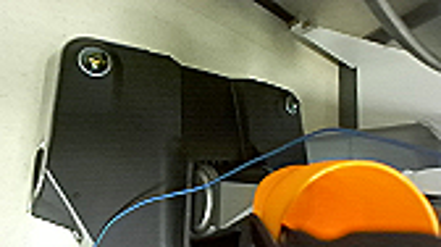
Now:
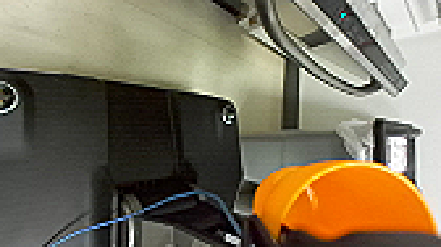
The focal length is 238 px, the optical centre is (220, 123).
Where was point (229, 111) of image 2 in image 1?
[293, 100]
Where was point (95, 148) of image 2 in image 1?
[171, 119]
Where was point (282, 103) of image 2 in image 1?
[337, 110]
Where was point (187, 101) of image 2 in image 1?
[252, 87]
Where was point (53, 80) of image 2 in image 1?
[138, 53]
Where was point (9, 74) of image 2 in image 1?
[105, 45]
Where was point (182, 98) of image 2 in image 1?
[246, 85]
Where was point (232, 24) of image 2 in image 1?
[284, 30]
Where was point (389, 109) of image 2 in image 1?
out of view
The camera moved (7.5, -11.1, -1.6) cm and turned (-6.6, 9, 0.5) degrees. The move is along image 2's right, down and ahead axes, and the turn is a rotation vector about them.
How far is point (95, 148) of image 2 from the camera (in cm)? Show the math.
Match in image 1: (171, 119)
Lens distortion: small
Without the rotation = (171, 119) rotated by (6.6, -9, -0.5) degrees = (130, 91)
Disparity in y = 91 - 148 = -57 px
Pixels from centre = 91 - 123 = -32 px
Depth = (focal length * move down - pixels from centre * move ahead) / disparity = (238 * (-11.1) - (-32) * (-1.6)) / (-57) = (-2641.8 - 51.2) / (-57) = -2693 / (-57) = 47.2 cm
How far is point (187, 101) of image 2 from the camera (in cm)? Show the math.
Match in image 1: (252, 87)
Lens distortion: small
Without the rotation = (252, 87) rotated by (6.6, -9, -0.5) degrees = (214, 59)
Disparity in y = 59 - 101 = -42 px
Pixels from centre = 59 - 123 = -64 px
Depth = (focal length * move down - pixels from centre * move ahead) / disparity = (238 * (-11.1) - (-64) * (-1.6)) / (-42) = (-2641.8 - 102.4) / (-42) = -2744.2 / (-42) = 65.3 cm
